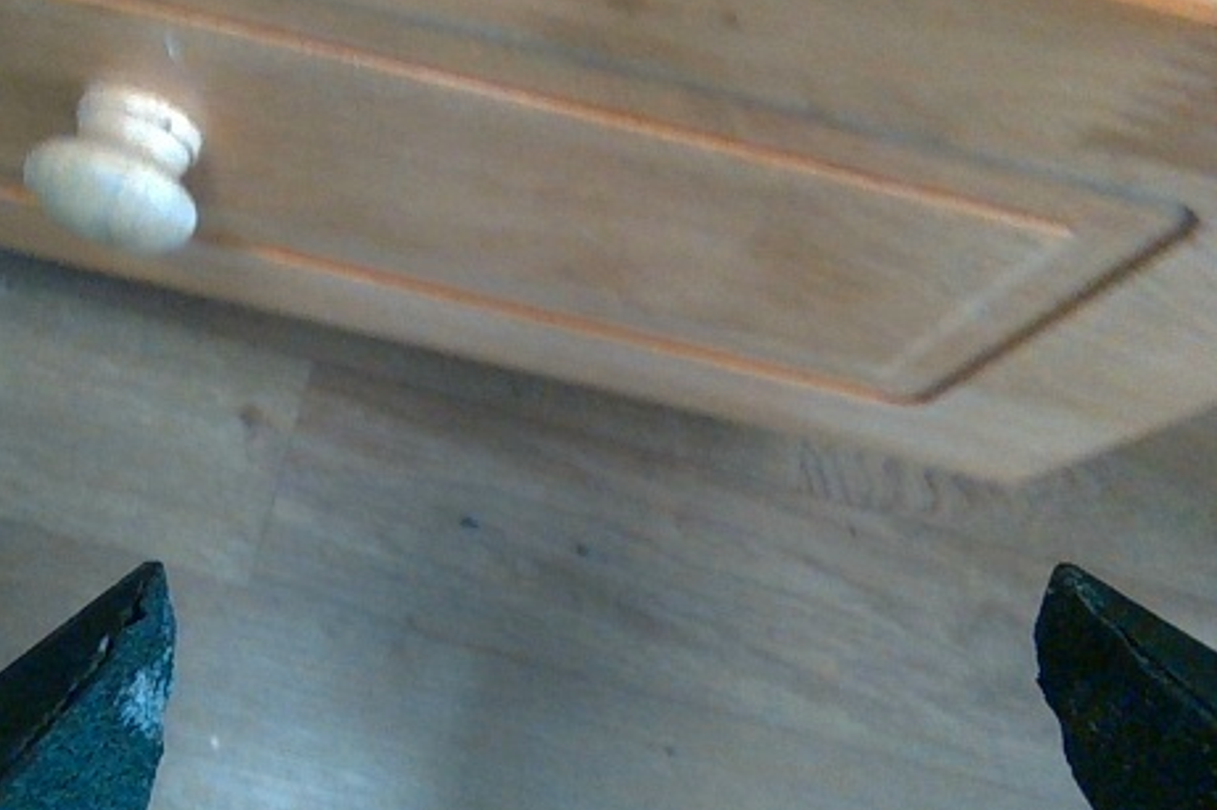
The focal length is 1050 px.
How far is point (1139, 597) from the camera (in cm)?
50.3
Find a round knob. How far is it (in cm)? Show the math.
Pixel: (106, 183)
Edges: (88, 239), (158, 99)
Apparent span = sqrt((158 - 88)^2 + (239 - 99)^2) = 157 px
True span: about 2.5 cm
Distance = focal length * true span / apparent span = 1050 * 2.5 / 157 = 16.7 cm
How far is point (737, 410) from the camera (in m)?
0.223
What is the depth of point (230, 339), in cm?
50.0
